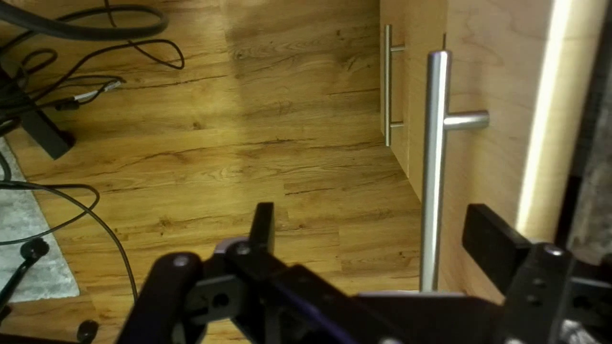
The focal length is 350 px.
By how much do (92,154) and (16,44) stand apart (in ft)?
1.04

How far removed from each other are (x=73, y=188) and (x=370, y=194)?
89.1 cm

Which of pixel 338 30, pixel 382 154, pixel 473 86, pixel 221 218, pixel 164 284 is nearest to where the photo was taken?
pixel 164 284

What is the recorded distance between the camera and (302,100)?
923 mm

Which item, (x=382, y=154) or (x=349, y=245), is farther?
(x=349, y=245)

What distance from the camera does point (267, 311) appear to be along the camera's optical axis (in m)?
0.10

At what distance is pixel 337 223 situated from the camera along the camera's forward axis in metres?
1.08

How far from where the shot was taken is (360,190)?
1027 millimetres

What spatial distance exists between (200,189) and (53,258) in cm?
57.1

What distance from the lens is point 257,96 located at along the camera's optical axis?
925 mm

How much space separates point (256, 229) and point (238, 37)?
83.2 centimetres

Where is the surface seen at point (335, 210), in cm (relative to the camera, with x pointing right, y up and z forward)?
(8.9, -11.3, 105.9)

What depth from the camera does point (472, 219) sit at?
153mm

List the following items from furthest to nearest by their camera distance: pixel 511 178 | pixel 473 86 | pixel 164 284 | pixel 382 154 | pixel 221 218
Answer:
pixel 221 218 > pixel 382 154 > pixel 473 86 > pixel 511 178 > pixel 164 284

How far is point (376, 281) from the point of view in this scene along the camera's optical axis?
116.3 cm

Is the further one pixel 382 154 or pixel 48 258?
pixel 48 258

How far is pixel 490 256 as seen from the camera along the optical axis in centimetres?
13.9

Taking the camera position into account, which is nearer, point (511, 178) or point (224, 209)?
point (511, 178)

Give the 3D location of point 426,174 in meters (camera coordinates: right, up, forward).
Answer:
(0.068, 0.000, 0.198)

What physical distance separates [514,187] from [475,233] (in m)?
0.03

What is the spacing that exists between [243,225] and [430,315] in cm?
103.6

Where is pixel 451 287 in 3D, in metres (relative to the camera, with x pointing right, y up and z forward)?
(0.108, -0.085, 0.262)

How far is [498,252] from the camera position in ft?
0.44
